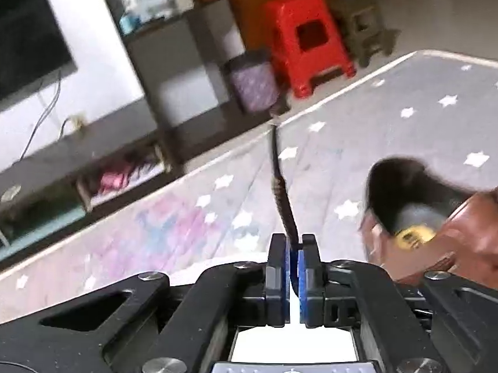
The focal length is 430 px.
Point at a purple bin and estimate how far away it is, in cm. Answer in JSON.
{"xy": [254, 81], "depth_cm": 210.4}
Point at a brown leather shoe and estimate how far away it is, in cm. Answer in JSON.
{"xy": [468, 241], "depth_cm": 23.3}
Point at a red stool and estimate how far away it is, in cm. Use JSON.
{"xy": [306, 44], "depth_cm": 227.0}
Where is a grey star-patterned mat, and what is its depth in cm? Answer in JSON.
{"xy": [439, 108], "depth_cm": 54.1}
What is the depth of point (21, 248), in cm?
166.5
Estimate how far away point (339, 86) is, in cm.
226.1
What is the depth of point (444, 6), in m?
3.03
